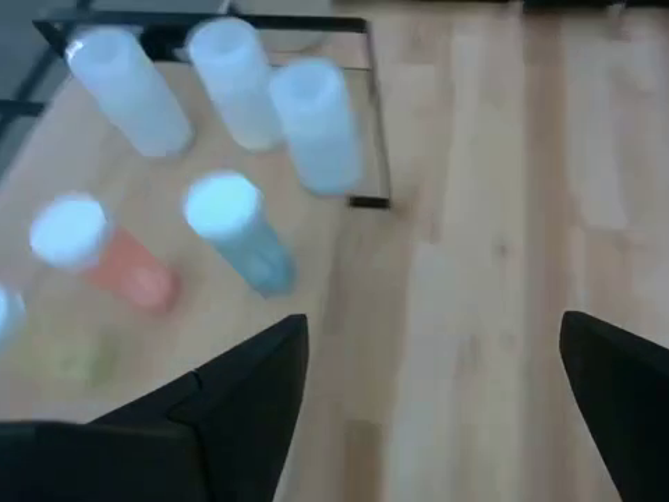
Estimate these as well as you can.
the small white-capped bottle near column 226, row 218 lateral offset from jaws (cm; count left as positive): +6.9
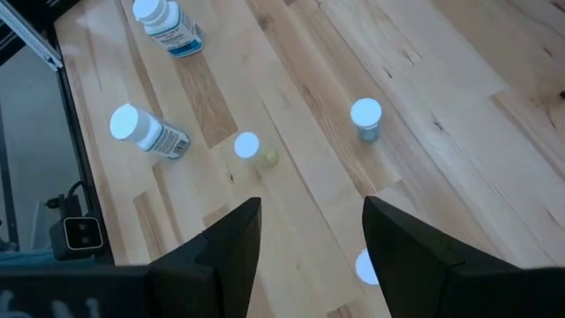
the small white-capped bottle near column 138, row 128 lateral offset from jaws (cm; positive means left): +17.0
